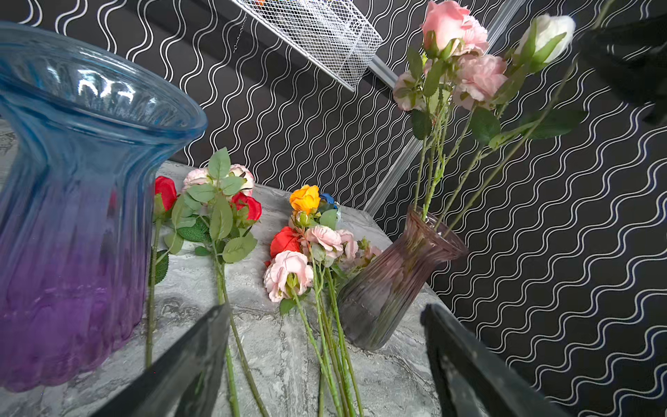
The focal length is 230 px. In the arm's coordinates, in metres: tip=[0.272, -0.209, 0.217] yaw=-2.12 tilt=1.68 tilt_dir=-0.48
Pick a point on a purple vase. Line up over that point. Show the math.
Purple vase: at (98, 117)
Going straight down, the gripper lands: below the picture
Error right in the picture ≈ -0.126 m
Error up in the picture ≈ 0.039 m
Picture right, in the arm's axes = (cos(yaw), sin(yaw)) = (cos(-2.12), sin(-2.12)) = (-0.522, -0.853)
Picture up, in the arm's axes = (-sin(yaw), cos(yaw)) = (0.853, -0.522)
Move = error right × picture right + error up × picture up = -0.126 × (-0.522, -0.853) + 0.039 × (0.853, -0.522) = (0.099, 0.087) m
Goal = tip + move = (0.272, -0.209) + (0.099, 0.087) = (0.371, -0.122) m
Distance to move = √(0.099² + 0.087²) = 0.132 m
Lined up already (within 0.02 m)? 0.132 ≥ 0.02, so no
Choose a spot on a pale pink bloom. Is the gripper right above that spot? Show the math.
Pale pink bloom: at (290, 262)
Going straight down, the gripper lands: below the picture
Error right in the picture ≈ 0.022 m
Error up in the picture ≈ 0.234 m
Picture right, in the arm's axes = (cos(yaw), sin(yaw)) = (cos(-2.12), sin(-2.12)) = (-0.522, -0.853)
Picture up, in the arm's axes = (-sin(yaw), cos(yaw)) = (0.853, -0.522)
Move = error right × picture right + error up × picture up = 0.022 × (-0.522, -0.853) + 0.234 × (0.853, -0.522) = (0.188, -0.141) m
Goal = tip + move = (0.272, -0.209) + (0.188, -0.141) = (0.460, -0.350) m
Distance to move = √(0.188² + (-0.141)²) = 0.235 m
Lined up (within 0.02 m)? 0.235 ≥ 0.02, so no
